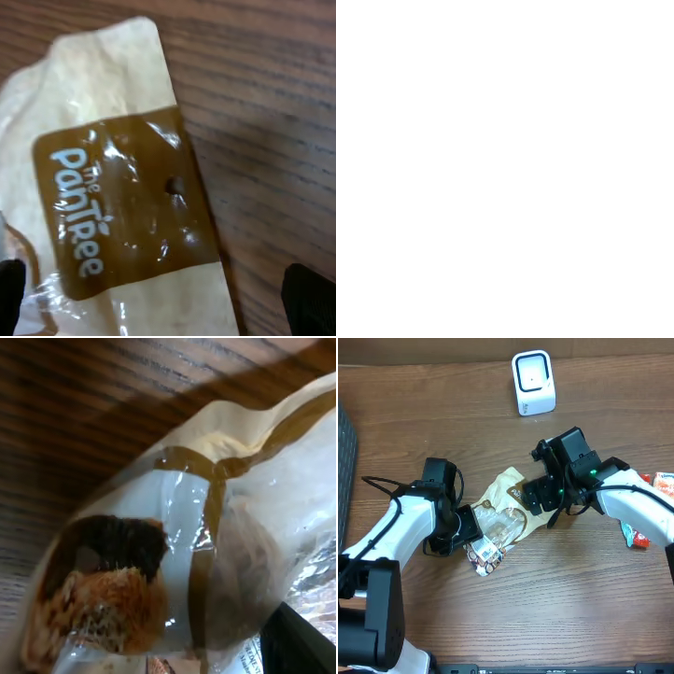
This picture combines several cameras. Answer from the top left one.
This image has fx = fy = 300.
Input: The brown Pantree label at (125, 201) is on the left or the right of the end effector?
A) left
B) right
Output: A)
